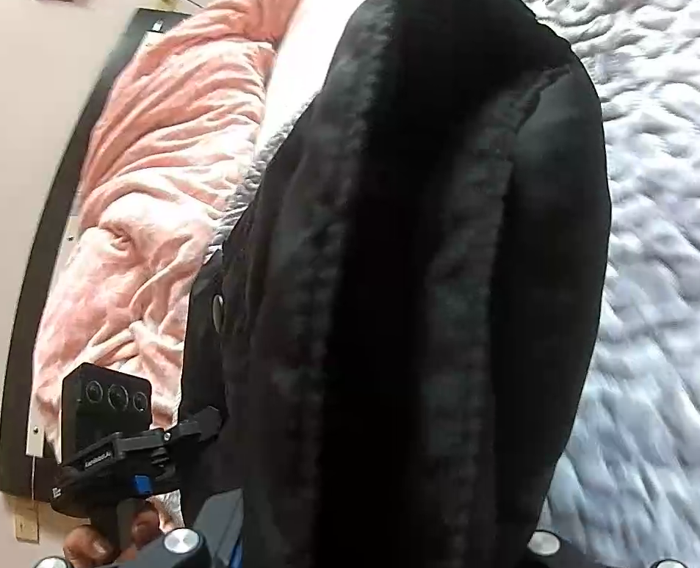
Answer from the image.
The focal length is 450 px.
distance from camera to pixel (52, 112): 53.7 in.
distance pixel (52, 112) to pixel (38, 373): 45.4 in.
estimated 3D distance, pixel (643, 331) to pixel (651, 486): 2.4 in.
